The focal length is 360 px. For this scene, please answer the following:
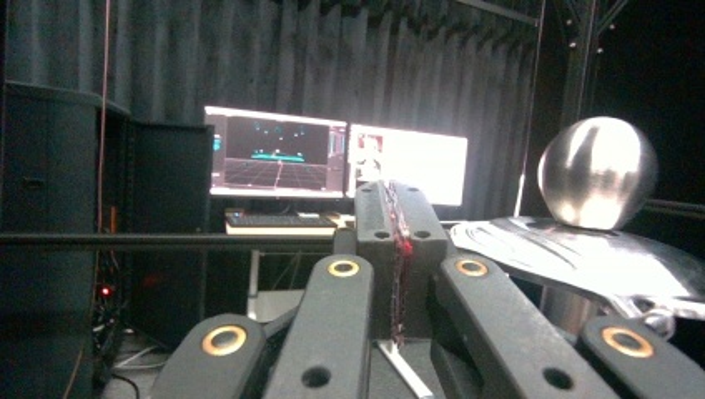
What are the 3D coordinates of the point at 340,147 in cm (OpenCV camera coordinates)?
(-5.7, -23.9, 163.0)

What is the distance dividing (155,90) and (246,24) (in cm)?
56.2

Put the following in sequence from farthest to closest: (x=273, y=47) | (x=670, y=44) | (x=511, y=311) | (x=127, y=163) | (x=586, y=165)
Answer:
(x=273, y=47) > (x=127, y=163) > (x=670, y=44) > (x=586, y=165) > (x=511, y=311)

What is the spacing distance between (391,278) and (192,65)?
1.983m

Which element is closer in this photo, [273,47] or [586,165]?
[586,165]

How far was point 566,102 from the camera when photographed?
1.406 m

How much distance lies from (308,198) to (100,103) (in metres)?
0.828

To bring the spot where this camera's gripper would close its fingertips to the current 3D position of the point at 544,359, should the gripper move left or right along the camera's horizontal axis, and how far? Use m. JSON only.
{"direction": "right", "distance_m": 0.017}

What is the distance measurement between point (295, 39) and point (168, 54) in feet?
2.063

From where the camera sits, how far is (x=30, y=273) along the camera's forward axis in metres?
1.104

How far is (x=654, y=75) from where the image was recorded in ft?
3.852

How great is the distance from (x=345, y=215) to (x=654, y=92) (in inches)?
48.81

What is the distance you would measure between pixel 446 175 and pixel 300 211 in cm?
72.1

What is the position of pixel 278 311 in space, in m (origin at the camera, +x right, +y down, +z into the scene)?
(-0.331, 0.499, 1.611)

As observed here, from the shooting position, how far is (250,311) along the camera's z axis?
1.597 meters

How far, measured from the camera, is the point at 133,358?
1.686 m

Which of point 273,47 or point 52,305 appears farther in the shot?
point 273,47

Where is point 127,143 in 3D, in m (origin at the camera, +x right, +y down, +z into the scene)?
(-1.033, -0.259, 1.644)

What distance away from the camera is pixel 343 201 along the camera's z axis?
172.7 centimetres

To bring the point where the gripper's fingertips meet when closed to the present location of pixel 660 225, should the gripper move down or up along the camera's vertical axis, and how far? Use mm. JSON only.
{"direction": "down", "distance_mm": 73}

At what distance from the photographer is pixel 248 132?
148.6cm

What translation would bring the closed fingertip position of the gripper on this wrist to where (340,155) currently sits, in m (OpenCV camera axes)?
(-0.066, -0.210, 1.522)

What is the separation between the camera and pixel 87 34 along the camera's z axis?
5.163ft

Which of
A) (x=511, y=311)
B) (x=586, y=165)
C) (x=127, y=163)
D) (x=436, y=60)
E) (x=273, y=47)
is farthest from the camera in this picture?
(x=436, y=60)

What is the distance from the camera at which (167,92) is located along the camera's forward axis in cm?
174.5

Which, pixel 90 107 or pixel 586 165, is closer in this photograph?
pixel 586 165

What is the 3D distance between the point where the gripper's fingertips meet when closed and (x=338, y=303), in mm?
53
